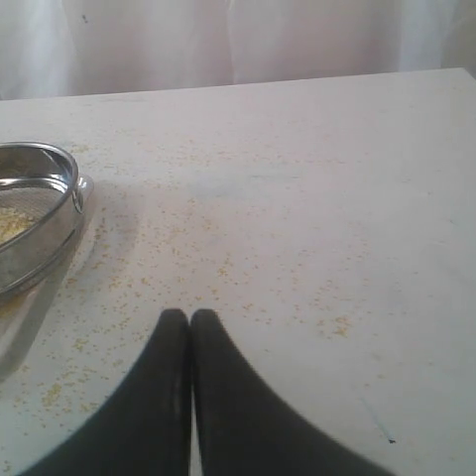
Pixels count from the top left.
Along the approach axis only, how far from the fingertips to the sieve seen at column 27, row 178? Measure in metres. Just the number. 0.392
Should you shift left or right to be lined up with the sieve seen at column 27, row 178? left
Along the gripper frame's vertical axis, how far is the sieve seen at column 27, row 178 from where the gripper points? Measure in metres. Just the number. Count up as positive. -0.065
